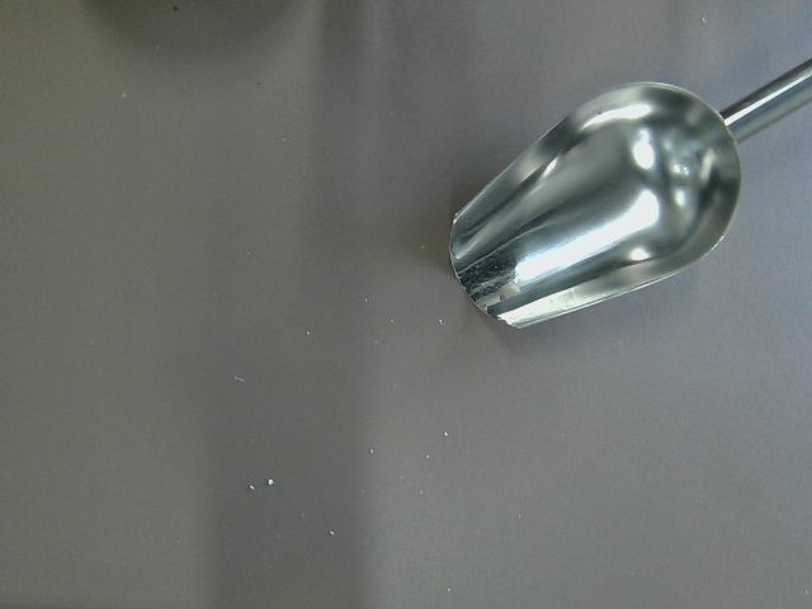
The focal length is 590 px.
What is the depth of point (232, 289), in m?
0.332
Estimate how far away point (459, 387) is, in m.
0.329
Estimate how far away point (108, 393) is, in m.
0.333
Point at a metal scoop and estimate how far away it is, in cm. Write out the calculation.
Location: (622, 197)
Edge pixels: (605, 92), (674, 273)
Apparent size = sqrt((674 - 605)^2 + (273 - 92)^2) = 194 px
Real size ≈ 9.9 cm
Distance from the camera = focal length * real size / apparent size = 590 * 9.9 / 194 = 30.1 cm
